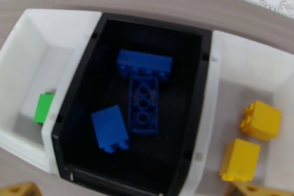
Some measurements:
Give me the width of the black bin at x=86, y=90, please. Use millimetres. approx. 118 mm
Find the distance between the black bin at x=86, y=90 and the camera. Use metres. approx. 0.207 m
